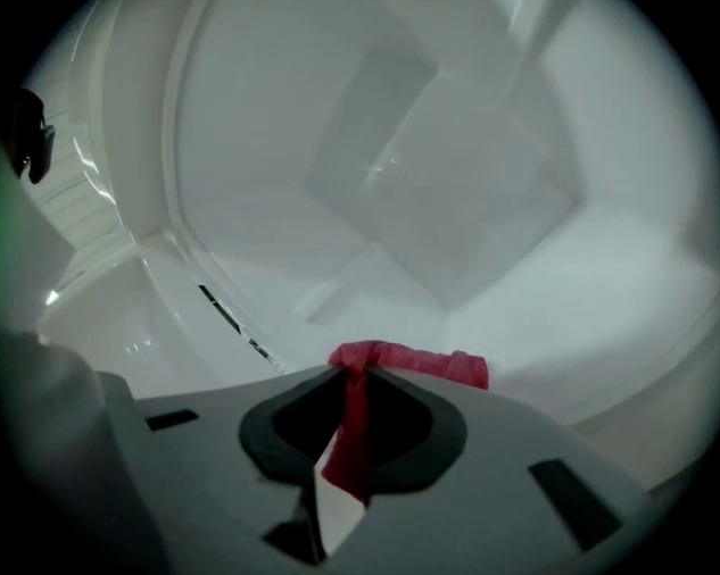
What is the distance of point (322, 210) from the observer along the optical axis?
0.206 meters

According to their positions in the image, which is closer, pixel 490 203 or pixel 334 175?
pixel 490 203

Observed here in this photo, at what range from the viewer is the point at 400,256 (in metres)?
0.204

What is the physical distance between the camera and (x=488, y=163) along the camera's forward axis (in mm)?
115

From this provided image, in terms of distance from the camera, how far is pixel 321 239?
0.204 metres

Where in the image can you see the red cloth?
[411, 365]

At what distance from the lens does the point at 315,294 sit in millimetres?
212

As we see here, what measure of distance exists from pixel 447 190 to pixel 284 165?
19.5 cm

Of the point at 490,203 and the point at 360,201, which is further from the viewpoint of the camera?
the point at 360,201

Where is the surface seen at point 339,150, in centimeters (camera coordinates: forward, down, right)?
(16.3, -15.6, -2.3)

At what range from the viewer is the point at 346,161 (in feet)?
0.550

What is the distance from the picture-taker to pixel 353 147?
156 millimetres

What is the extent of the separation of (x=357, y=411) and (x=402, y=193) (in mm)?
200

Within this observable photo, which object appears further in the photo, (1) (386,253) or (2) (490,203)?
(1) (386,253)

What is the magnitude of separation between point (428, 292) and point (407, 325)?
0.163ft

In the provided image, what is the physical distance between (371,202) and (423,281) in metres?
0.114

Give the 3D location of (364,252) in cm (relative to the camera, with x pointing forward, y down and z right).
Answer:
(20.7, -4.3, 0.6)

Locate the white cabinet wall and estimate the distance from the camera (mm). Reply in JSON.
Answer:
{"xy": [450, 192], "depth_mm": 146}

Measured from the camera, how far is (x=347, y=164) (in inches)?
6.66
